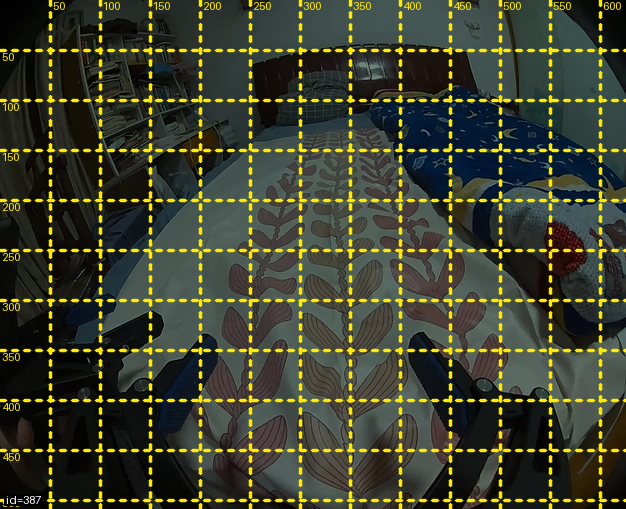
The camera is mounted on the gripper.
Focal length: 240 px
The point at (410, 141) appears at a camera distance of 558 mm.
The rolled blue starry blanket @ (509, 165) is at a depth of 350 mm.
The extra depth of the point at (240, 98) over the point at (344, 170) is 967 mm.
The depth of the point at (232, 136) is 1671 mm.
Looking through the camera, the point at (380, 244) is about 340 mm away.
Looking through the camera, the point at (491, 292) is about 224 mm away.
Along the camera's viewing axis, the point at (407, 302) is 247 mm out.
